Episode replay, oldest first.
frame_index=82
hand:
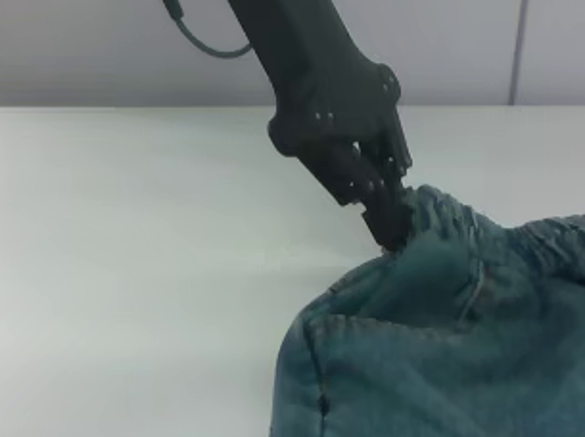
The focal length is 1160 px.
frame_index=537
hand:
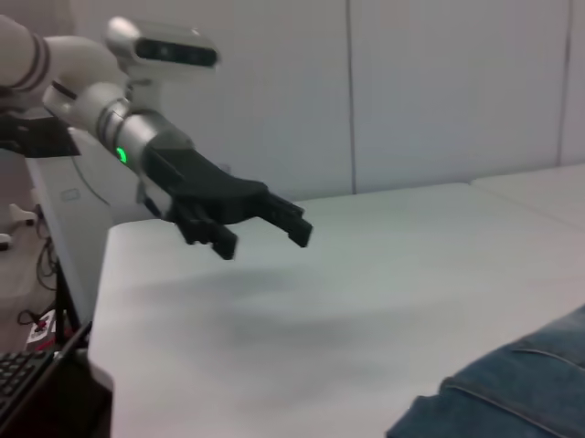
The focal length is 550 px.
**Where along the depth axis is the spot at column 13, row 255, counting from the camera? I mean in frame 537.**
roughly 113.0 inches

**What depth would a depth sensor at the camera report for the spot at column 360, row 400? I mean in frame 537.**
roughly 15.7 inches

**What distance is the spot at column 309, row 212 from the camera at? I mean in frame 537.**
roughly 33.2 inches

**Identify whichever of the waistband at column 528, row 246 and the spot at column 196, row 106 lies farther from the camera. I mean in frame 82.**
the spot at column 196, row 106

